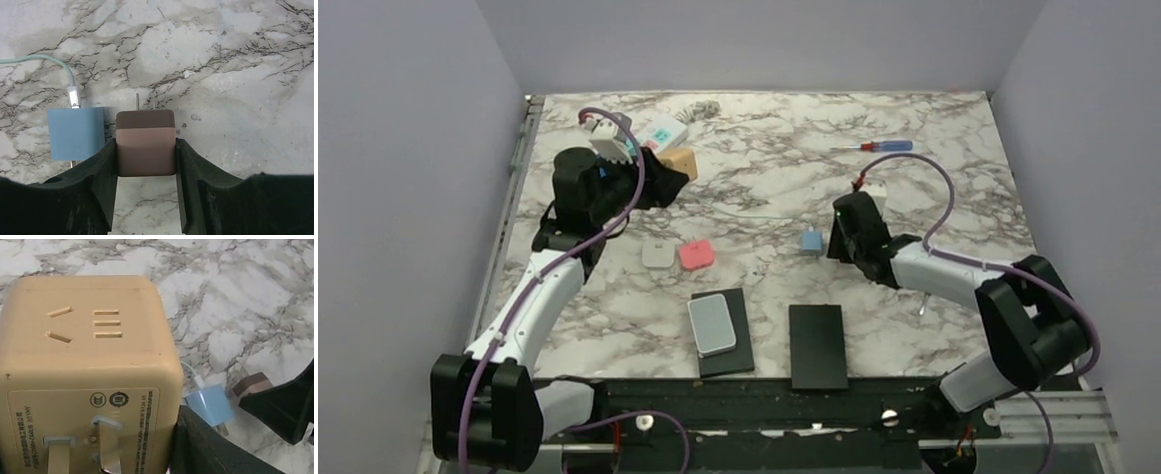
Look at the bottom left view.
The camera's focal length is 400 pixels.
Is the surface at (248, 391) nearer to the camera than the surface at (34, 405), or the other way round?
the surface at (34, 405)
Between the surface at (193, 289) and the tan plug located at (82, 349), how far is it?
approx. 450 millimeters
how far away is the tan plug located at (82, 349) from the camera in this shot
approx. 111 millimeters
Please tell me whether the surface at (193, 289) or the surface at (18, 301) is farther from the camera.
the surface at (193, 289)
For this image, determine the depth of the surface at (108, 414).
approx. 114 millimeters
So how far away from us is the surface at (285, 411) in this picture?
approx. 433 millimeters
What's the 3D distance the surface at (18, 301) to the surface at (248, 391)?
approx. 385 millimeters
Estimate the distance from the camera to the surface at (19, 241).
approx. 420 millimeters
